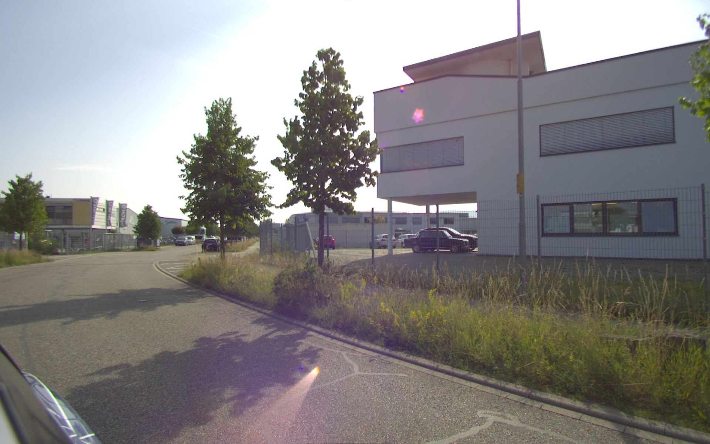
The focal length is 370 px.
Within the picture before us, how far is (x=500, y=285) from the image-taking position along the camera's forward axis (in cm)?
857

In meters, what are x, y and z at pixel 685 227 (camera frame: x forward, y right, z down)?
(15.45, 14.08, 0.26)

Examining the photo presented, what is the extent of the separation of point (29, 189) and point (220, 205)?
20.5 m

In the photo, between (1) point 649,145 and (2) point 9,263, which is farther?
(2) point 9,263

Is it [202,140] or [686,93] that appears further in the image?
[202,140]

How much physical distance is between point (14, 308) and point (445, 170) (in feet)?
61.1

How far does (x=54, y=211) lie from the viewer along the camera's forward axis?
207 ft

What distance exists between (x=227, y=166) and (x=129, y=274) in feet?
22.3

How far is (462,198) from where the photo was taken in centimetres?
2324

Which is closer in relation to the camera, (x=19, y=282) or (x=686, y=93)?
(x=686, y=93)

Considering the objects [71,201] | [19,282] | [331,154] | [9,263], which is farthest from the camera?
[71,201]

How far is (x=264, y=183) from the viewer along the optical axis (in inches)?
464

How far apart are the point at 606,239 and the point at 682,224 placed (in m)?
2.71

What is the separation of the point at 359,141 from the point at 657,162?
15290 millimetres

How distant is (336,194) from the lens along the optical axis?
25.4ft

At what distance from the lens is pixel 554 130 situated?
1816 cm

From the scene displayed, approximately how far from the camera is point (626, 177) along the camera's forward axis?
1650cm

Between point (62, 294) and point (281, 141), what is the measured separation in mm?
6850

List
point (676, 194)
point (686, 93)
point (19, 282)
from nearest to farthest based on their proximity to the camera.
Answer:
point (686, 93), point (19, 282), point (676, 194)

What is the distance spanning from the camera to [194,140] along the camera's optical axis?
12285mm

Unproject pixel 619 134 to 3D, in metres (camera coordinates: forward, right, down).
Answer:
(16.82, 12.30, -3.82)

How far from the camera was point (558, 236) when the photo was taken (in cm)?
1785

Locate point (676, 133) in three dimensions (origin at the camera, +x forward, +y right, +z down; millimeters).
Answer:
(15679, 13905, -3613)
